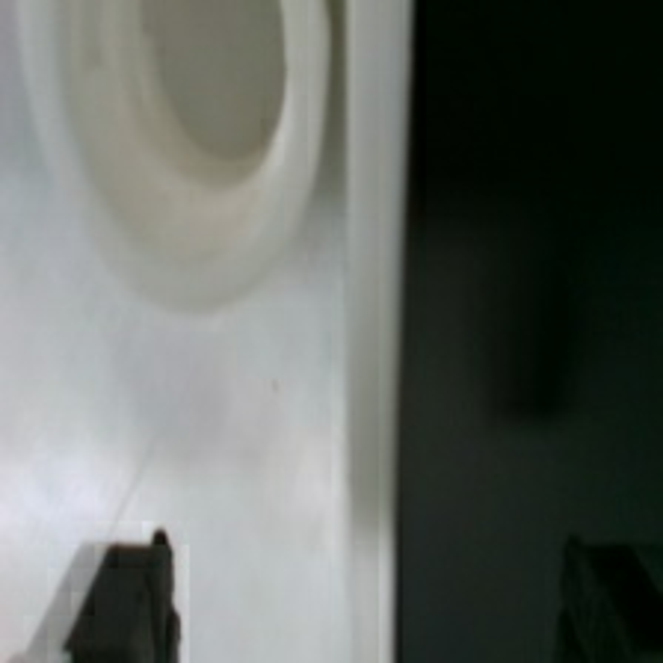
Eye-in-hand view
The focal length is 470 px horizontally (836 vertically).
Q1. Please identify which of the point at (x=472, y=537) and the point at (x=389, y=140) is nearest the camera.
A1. point at (x=389, y=140)

